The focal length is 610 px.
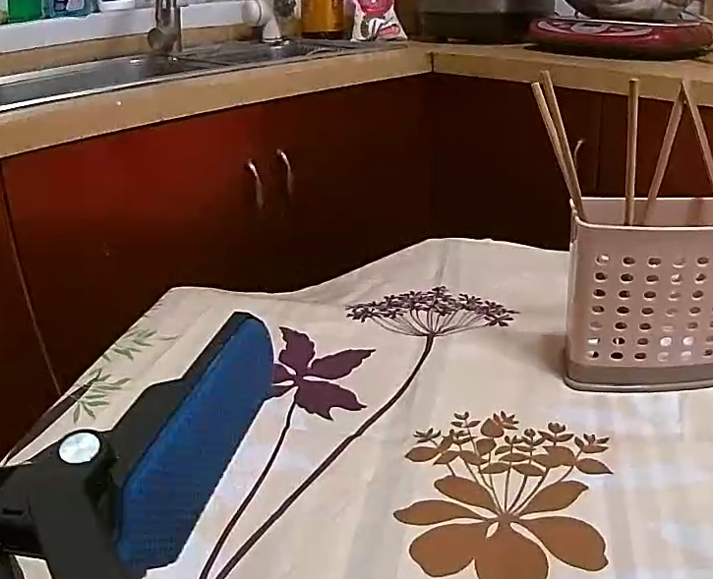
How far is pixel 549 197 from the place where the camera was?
986 mm

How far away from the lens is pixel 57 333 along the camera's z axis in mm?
759

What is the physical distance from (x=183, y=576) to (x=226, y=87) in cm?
64.8

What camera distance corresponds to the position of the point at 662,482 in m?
0.36

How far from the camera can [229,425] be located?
4.21 inches

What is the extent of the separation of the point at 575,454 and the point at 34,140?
2.126 feet

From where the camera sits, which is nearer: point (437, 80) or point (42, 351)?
point (42, 351)

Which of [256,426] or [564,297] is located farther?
[564,297]

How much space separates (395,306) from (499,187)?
0.53 metres

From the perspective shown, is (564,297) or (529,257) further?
(529,257)

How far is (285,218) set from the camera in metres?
0.95

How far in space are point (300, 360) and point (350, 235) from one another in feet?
1.78

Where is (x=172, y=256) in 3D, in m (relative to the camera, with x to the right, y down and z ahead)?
(-0.262, -0.036, 0.835)

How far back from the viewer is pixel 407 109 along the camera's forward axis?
1072 millimetres

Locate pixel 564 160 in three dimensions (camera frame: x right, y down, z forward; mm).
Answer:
(146, -89, 401)

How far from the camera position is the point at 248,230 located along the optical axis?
2.981 ft

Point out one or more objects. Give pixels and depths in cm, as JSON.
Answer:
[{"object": "pale perforated plastic utensil holder", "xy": [674, 301], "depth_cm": 40.5}]

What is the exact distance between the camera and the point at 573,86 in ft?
2.82
